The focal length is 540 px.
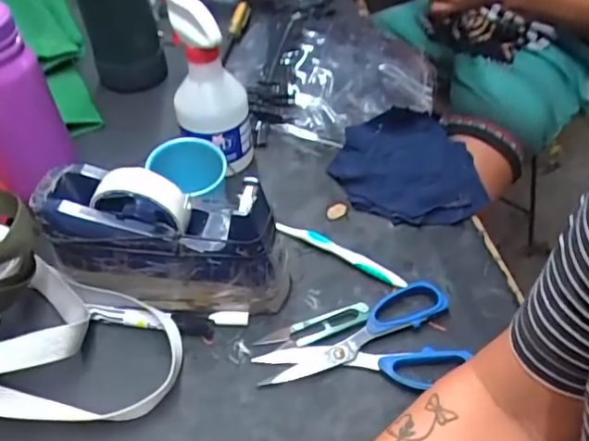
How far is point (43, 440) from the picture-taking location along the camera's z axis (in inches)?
15.94

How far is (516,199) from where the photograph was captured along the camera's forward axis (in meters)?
1.439

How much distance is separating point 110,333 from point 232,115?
243 millimetres

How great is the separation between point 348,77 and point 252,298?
1.179 feet

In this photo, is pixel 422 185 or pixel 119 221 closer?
pixel 119 221

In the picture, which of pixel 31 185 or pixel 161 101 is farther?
pixel 161 101

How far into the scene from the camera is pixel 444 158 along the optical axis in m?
0.608

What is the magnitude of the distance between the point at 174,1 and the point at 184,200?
8.55 inches

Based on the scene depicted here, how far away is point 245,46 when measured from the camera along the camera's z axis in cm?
78.2

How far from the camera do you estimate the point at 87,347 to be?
471mm

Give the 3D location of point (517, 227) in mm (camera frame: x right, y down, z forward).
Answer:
(640, 20, 1557)

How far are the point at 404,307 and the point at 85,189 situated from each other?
300 millimetres

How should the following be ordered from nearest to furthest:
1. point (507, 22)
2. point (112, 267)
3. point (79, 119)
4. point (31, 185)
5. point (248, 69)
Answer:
point (112, 267) → point (31, 185) → point (79, 119) → point (248, 69) → point (507, 22)

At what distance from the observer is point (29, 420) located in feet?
1.334

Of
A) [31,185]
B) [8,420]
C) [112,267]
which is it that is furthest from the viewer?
[31,185]

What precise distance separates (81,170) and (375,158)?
0.312 m

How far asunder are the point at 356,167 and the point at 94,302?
12.02 inches

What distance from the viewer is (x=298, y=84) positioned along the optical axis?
68.7cm

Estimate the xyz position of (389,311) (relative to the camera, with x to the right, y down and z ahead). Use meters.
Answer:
(0.085, 0.082, 0.488)

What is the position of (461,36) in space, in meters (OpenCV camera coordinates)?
(0.316, -0.348, 1.025)

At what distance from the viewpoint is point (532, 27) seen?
0.966 m

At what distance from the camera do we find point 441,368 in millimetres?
445

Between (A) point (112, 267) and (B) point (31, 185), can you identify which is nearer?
(A) point (112, 267)
